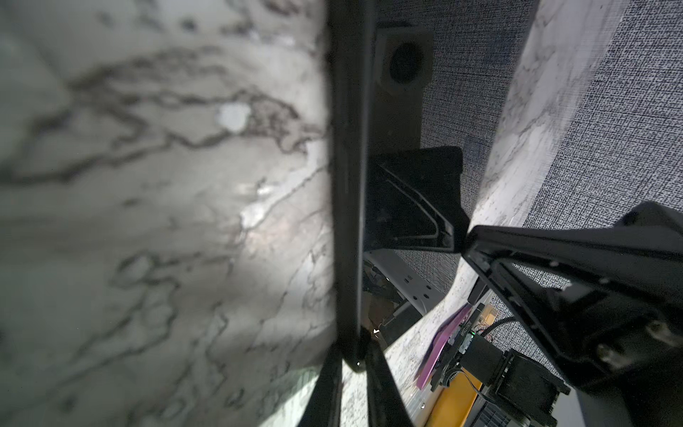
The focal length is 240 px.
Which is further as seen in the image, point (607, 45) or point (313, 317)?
point (607, 45)

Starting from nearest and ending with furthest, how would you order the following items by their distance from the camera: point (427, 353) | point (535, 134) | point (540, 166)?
point (535, 134) < point (427, 353) < point (540, 166)

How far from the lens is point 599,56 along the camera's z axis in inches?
14.00

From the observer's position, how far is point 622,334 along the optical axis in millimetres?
99

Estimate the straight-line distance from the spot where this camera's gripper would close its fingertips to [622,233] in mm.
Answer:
121

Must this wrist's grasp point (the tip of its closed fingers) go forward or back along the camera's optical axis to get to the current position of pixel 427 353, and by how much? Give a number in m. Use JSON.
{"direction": "forward", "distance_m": 0.170}

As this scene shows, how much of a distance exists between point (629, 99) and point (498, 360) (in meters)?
0.51

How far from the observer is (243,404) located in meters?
0.07

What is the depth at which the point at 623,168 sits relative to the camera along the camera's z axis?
1.536 feet

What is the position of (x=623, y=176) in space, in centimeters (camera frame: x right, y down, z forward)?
(53.9, -8.0, 47.1)

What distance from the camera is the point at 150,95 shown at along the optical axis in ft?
0.10

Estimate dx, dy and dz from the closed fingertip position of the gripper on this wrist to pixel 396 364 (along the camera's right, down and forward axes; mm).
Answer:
(34, 49, 82)

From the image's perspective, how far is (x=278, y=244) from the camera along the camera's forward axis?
55mm

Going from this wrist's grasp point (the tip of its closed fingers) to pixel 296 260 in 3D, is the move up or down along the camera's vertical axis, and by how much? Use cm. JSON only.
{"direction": "up", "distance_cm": 4.1}

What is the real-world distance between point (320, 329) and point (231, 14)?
80mm

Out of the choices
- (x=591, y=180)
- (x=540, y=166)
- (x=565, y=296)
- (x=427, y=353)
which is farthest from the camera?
(x=591, y=180)

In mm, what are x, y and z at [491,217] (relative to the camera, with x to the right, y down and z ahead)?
(132, -1, 225)

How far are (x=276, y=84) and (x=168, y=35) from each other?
1.5 cm

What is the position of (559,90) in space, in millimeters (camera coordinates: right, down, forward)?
(202, -117, 231)

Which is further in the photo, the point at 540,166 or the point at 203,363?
the point at 540,166

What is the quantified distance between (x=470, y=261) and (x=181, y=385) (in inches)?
4.53

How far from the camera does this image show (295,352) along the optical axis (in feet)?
0.25

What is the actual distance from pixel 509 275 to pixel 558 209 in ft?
1.94

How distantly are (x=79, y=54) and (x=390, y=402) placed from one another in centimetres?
8.3

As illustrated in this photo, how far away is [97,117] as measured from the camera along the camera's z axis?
2.8 cm

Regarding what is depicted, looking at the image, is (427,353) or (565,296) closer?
(565,296)

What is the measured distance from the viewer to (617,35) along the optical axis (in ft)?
1.42
